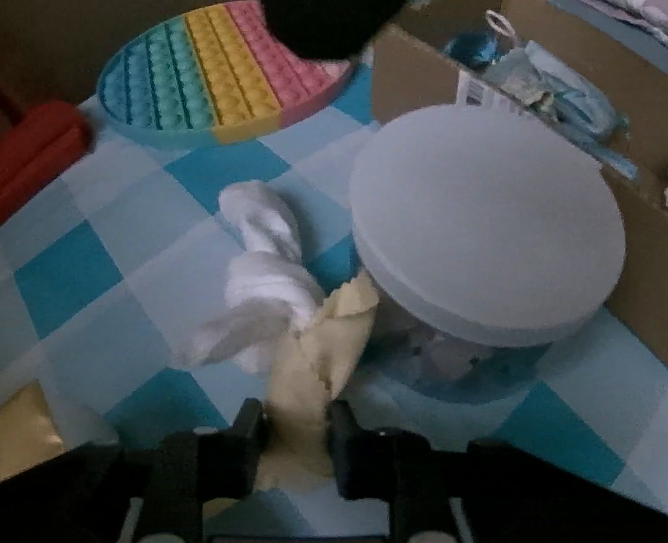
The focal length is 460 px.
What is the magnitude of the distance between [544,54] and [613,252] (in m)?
0.175

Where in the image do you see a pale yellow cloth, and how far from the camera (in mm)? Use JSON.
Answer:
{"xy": [320, 344], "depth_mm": 138}

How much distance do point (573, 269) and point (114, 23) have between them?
1055 millimetres

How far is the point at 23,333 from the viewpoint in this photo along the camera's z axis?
7.81 inches

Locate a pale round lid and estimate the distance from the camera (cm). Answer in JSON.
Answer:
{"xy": [486, 230], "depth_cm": 13.7}

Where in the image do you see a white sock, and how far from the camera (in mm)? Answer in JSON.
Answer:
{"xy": [262, 282], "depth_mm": 170}

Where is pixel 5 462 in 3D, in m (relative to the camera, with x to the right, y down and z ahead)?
(-0.098, 0.057, 0.104)

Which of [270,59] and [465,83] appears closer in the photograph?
[465,83]

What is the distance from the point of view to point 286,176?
0.252 m

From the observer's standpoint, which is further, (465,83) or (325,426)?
(465,83)

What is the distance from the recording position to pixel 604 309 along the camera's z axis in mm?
200

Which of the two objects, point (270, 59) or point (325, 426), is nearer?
point (325, 426)

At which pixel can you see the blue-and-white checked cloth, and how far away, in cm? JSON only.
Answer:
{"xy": [65, 282], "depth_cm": 21.6}

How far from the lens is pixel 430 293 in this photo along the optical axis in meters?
0.126

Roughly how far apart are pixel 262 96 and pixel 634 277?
23.7cm

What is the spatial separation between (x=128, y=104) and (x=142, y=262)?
5.46 inches

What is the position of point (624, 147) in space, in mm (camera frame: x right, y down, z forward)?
(198, -86, 259)

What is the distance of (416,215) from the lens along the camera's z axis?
14.0cm

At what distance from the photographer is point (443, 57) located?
19.2cm

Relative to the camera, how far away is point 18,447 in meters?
0.107

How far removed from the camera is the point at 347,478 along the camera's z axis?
10.2 centimetres
